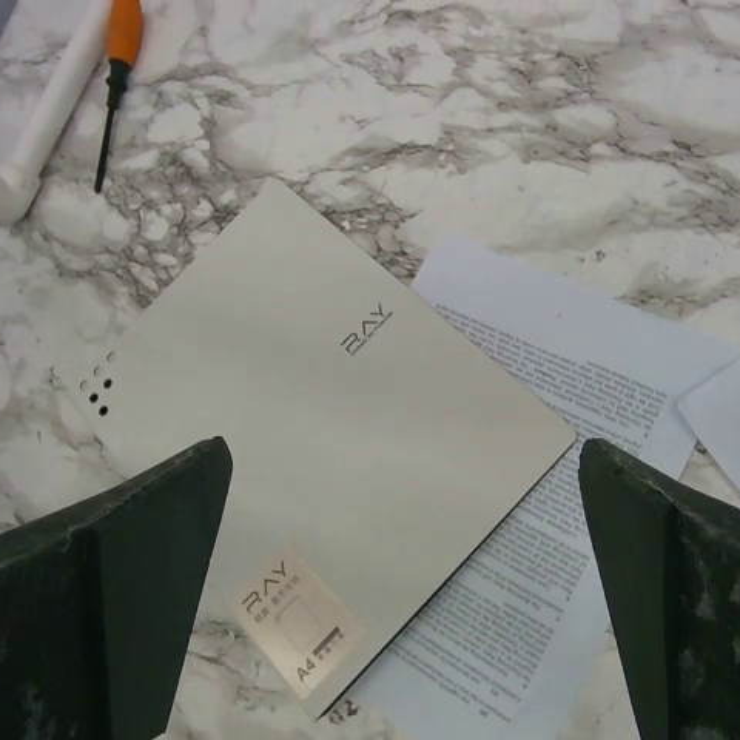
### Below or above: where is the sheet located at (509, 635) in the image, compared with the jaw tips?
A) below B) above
A) below

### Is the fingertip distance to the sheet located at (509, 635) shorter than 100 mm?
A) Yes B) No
B) No

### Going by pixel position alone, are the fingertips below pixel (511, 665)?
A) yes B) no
B) no

